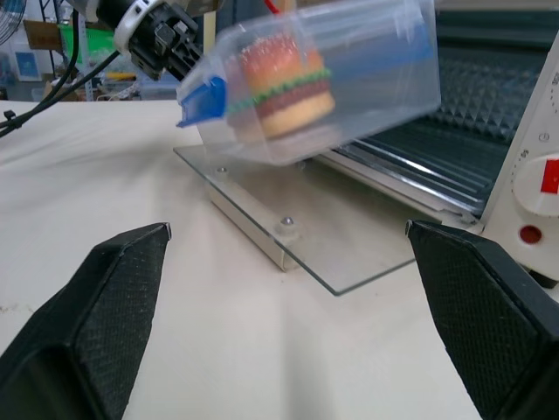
Operator: how far away is the point at column 272, row 221 from the camera in this shot
Robot: 0.249 m
Operator: So how far away from us is the point at column 410, row 223 in this picture?
Robot: 0.101 m
Operator: Along the viewing direction, how far away is the point at column 245, row 250?
Robot: 0.259 m
Operator: How much depth separates the point at column 439, row 280 from the point at column 479, row 224?
Robot: 0.171 m
Operator: Where along the depth axis is the point at column 439, row 315, counting from the camera?
Robot: 0.085 m
Operator: is the point at column 527, row 138 further away than 0.4 m from cam
Yes or no?
Robot: no
